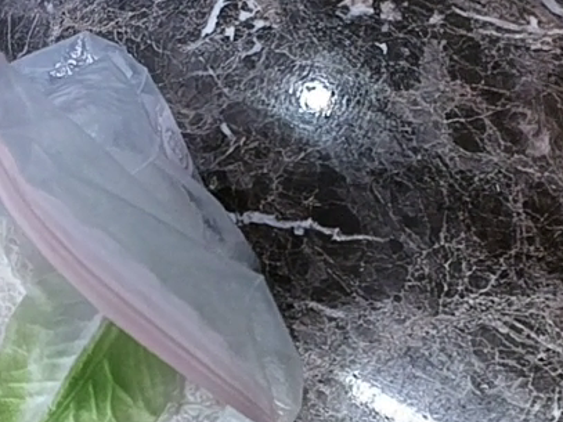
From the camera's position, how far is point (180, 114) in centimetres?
23.1

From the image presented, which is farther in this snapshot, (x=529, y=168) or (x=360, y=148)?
(x=360, y=148)

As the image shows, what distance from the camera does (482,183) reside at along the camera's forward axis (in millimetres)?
169

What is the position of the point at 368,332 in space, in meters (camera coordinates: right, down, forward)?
(0.036, 0.050, 0.189)

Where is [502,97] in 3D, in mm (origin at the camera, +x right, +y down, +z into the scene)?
(85, -43, 164)

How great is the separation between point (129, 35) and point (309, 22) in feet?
0.363

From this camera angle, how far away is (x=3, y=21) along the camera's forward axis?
0.313 meters

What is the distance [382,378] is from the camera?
0.186 meters

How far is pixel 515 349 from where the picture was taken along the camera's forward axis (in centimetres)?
16.2

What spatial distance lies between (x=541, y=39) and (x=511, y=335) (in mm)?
112

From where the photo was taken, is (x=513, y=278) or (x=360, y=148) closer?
(x=513, y=278)

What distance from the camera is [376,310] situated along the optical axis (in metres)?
0.187

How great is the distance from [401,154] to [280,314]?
8.6 centimetres

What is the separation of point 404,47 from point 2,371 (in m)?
0.180

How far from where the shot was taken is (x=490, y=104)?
16.6cm

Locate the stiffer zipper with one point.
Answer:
(93, 258)

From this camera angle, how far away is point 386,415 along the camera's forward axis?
0.606 feet

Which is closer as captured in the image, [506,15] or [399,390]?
[506,15]
